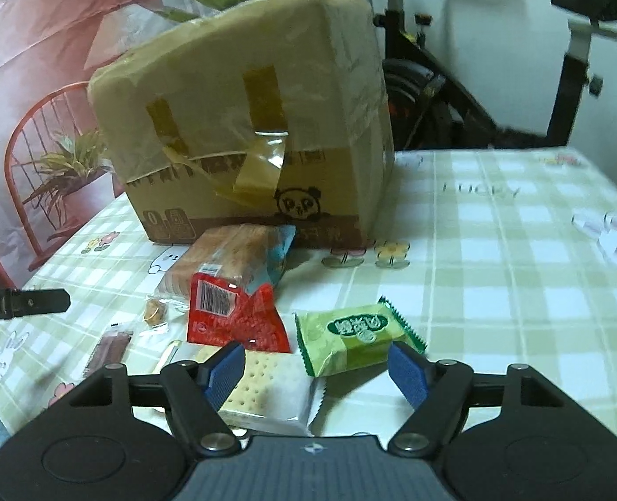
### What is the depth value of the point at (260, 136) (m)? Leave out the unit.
0.251

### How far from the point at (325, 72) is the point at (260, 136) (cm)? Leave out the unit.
7.5

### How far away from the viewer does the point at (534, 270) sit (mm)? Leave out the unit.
218

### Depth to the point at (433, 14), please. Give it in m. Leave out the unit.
0.940

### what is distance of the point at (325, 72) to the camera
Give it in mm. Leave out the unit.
207

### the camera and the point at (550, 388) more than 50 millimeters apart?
yes

